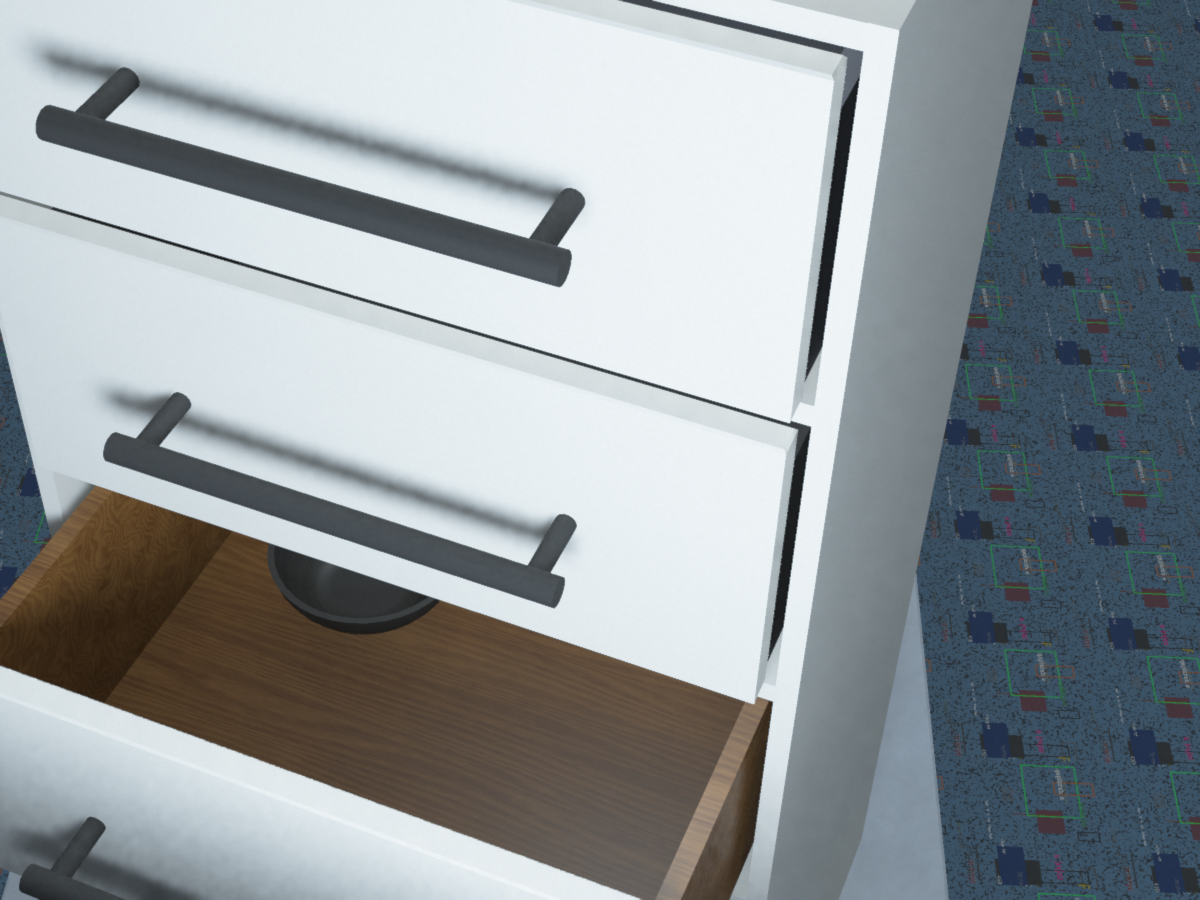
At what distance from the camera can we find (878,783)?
46.81 inches

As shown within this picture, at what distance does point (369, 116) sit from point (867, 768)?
58.2cm

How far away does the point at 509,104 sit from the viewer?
565mm

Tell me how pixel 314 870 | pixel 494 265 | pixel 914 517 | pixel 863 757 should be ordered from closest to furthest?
pixel 494 265, pixel 314 870, pixel 914 517, pixel 863 757

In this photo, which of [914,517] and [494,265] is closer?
[494,265]

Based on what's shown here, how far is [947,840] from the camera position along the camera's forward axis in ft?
7.220

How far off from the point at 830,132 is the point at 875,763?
0.629 metres

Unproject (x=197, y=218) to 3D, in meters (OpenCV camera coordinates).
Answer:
(-0.130, -0.075, 0.646)

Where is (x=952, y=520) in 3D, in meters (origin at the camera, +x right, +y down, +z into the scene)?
(0.449, 0.090, 2.548)

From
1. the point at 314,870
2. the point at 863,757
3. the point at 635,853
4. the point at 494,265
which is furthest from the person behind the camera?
the point at 863,757

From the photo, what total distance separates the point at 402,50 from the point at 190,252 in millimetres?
142

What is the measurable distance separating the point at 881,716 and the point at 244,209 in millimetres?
536

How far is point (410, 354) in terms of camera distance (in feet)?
2.130

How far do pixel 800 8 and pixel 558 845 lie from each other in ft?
1.343

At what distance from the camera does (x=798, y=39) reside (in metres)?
0.752

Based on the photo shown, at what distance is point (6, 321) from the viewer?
72.1 centimetres

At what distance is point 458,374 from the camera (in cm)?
64.7

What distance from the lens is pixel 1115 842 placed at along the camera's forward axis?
2.205 meters

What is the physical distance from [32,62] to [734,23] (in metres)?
0.266

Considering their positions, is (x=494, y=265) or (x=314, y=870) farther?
(x=314, y=870)

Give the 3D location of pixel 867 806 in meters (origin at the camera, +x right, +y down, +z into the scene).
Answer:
(0.152, 0.202, 1.134)

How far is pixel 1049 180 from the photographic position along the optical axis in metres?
3.068
